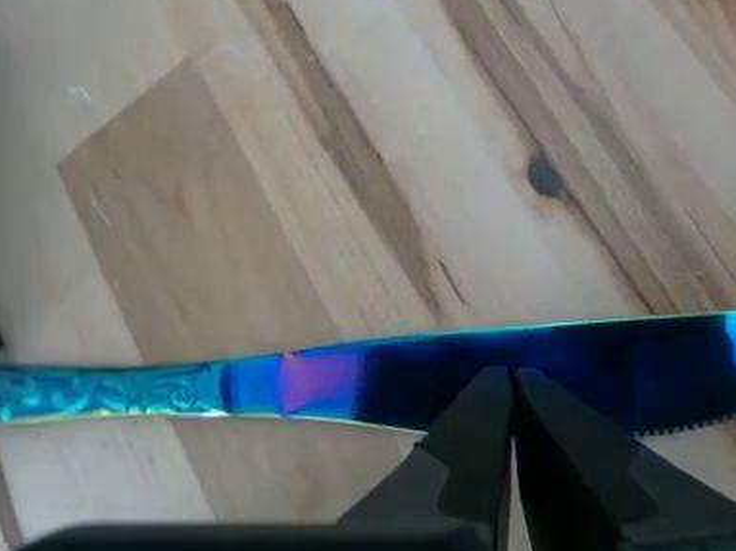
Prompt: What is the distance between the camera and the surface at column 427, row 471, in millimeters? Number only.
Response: 67

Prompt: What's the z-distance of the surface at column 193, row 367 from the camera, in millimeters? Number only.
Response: 137

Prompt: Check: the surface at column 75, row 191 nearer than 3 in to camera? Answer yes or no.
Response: No

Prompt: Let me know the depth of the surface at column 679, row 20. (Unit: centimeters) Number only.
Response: 10.5

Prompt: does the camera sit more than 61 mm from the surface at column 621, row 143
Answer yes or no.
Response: Yes

